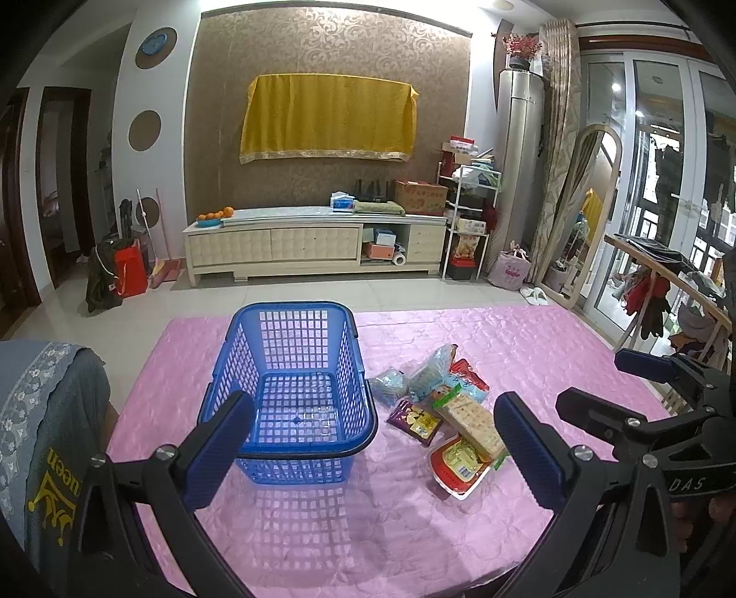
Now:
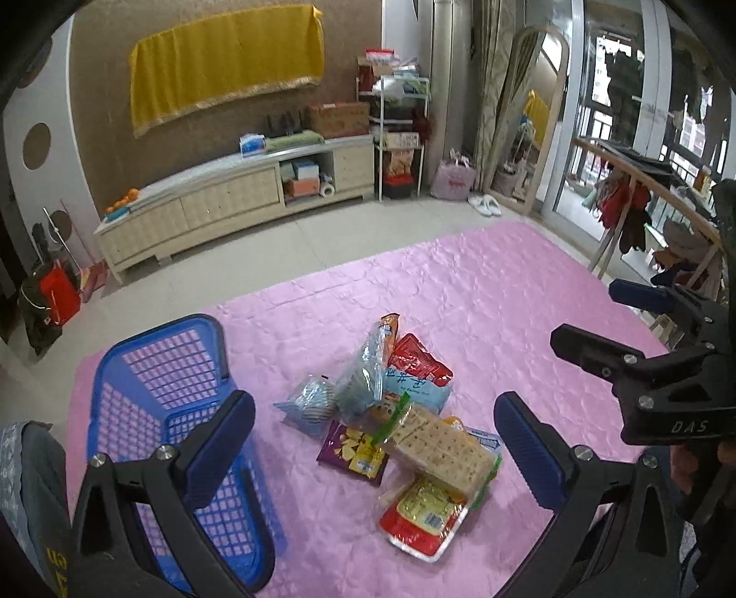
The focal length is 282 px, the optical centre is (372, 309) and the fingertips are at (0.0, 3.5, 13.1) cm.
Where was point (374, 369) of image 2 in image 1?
[442, 365]
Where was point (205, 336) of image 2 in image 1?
[333, 318]
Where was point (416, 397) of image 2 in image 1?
[464, 390]
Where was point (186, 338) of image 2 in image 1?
[317, 315]
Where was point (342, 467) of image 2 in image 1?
[404, 429]
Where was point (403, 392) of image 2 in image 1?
[456, 387]
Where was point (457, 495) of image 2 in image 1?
[484, 455]
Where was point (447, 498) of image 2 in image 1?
[477, 459]
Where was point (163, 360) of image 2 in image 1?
[289, 327]
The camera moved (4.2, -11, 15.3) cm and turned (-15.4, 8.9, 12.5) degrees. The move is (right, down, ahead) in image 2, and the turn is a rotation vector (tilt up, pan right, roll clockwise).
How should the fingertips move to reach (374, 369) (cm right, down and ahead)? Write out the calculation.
Same point in image 1: (442, 365)
Lens distortion: small
With the camera's turn undone = (442, 365) rotated by (15.4, -8.9, -12.5) degrees = (398, 277)
Disparity in y = 277 - 369 = -92 px
Pixels from centre = 277 - 309 = -32 px
Depth = (focal length * move down - pixels from centre * move ahead) / disparity = (282 * (-11) - (-32) * 15.3) / (-92) = (-3102 - (-489.6)) / (-92) = -2612.4 / (-92) = 28.4 cm
Right of the camera ~ 0.2 cm
Down from the camera ~ 6.2 cm
Offset = (right, down, depth) - fingertips = (0.2, 6.2, 28.4) - (0.0, 3.5, 13.1) = (0.2, 2.7, 15.3) cm
Would closing now pinch that exact spot? no
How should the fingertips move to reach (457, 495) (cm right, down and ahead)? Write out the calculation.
Same point in image 1: (484, 455)
Lens distortion: too large to triangulate
Estimated depth ~ 22.0 cm
Right of the camera ~ 8.2 cm
Down from the camera ~ 18.0 cm
Offset = (right, down, depth) - fingertips = (8.2, 18.0, 22.0) - (0.0, 3.5, 13.1) = (8.2, 14.5, 8.9) cm
Would closing now pinch that exact spot? no
